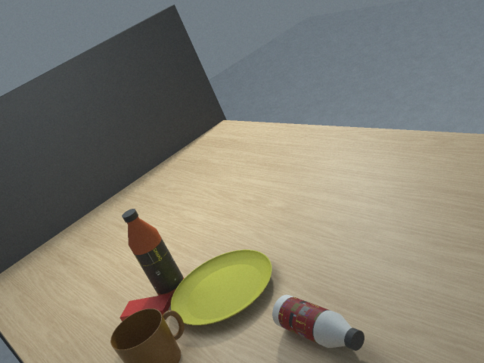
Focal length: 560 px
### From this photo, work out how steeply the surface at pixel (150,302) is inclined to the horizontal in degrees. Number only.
0

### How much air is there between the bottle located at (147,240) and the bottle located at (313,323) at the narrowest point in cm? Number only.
29.8

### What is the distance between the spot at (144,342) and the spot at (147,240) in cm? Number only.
23.9

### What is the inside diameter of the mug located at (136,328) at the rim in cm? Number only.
9.5

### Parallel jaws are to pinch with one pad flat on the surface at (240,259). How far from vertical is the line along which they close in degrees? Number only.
24

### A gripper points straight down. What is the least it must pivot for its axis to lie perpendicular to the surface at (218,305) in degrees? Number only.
0

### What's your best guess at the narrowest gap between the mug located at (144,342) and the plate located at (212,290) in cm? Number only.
1.5

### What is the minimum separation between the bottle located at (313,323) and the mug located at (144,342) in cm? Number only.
17.7

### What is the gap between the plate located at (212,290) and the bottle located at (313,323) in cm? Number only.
8.5

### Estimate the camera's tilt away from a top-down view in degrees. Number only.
66

